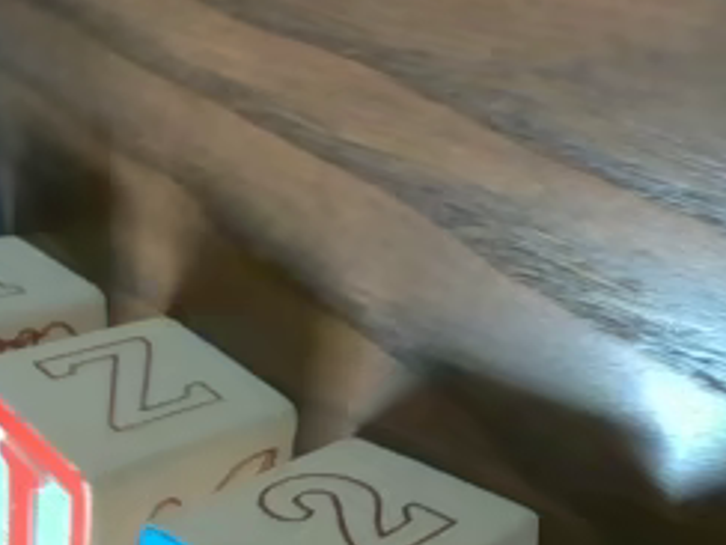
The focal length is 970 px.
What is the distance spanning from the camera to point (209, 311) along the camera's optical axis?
5.41 inches

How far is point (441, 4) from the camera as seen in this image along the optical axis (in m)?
0.10

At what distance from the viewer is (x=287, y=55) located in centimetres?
11.8

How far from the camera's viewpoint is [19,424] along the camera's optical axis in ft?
0.38

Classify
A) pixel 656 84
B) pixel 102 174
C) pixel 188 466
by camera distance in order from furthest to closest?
pixel 102 174, pixel 188 466, pixel 656 84

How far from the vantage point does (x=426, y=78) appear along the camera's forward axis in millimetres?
103

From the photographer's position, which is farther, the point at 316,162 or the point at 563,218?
the point at 316,162

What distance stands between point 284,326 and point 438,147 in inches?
1.41

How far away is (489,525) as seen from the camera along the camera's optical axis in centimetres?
9.9

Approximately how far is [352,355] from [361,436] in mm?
10

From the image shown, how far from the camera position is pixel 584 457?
0.10 metres

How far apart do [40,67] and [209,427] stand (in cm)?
7.0

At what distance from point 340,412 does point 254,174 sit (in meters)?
0.03

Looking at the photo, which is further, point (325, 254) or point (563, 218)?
point (325, 254)

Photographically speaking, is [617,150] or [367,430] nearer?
[617,150]

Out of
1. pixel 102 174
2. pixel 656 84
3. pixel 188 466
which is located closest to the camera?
pixel 656 84

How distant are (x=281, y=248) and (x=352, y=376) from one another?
0.02 m

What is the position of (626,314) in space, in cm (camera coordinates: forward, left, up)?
(9.0, -2.5, -0.4)

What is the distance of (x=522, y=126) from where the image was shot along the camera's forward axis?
9.6 cm

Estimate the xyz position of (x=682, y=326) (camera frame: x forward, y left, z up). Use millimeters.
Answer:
(86, -30, -5)

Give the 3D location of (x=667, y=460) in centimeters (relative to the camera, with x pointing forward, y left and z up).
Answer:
(9.0, -2.9, -1.8)

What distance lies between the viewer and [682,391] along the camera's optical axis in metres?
0.09

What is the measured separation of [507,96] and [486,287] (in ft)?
0.07
